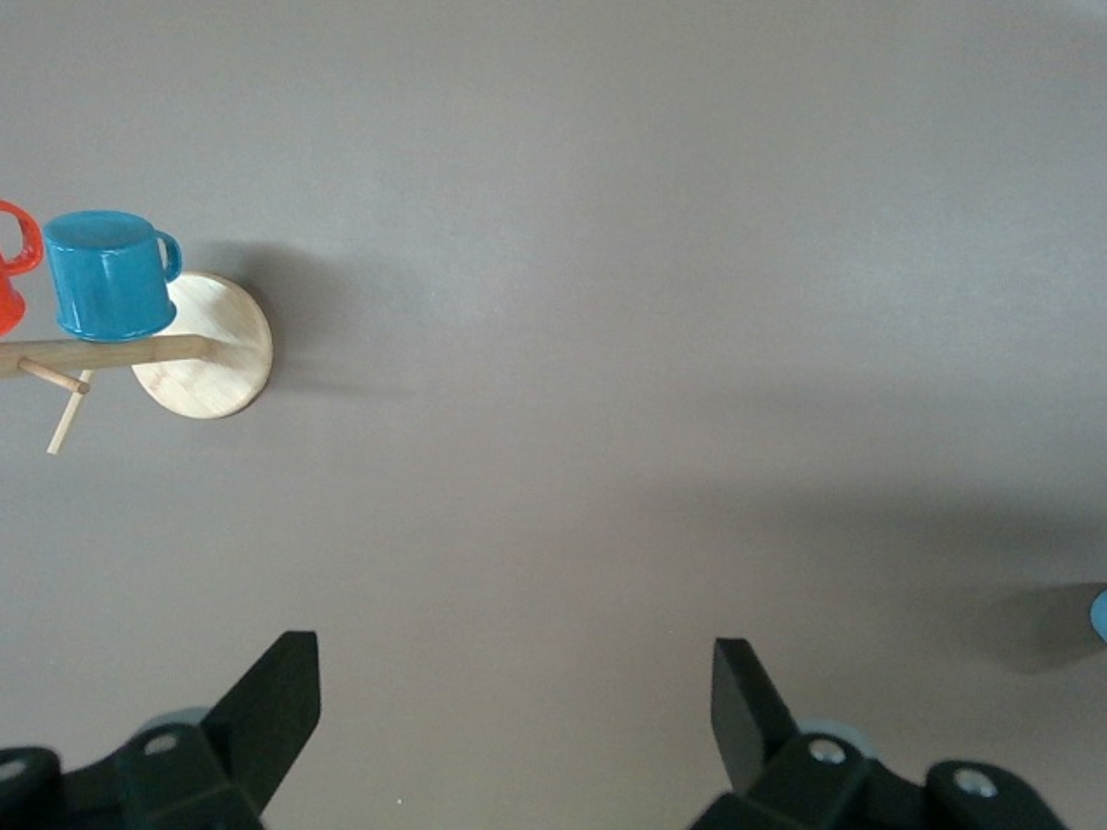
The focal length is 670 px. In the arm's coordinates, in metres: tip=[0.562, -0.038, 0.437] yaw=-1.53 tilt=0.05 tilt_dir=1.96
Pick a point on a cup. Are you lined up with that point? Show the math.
Cup: at (113, 272)
Spot straight below the gripper: (572, 439)
Gap right in the image ≈ -0.299 m
Gap up in the image ≈ 0.139 m
Image right, in the arm's axes = (cos(yaw), sin(yaw)) = (cos(-1.53), sin(-1.53)) = (0.041, -0.999)
Image up, in the arm's axes = (-sin(yaw), cos(yaw)) = (0.999, 0.041)
Move = gap right × image right + gap up × image up = -0.299 × (0.041, -0.999) + 0.139 × (0.999, 0.041) = (0.127, 0.304) m
New position = tip + move = (0.562, -0.038) + (0.127, 0.304) = (0.689, 0.266) m
Distance to move = √(0.127² + 0.304²) = 0.329 m
Lined up (within 0.02 m)? 0.329 ≥ 0.02, so no
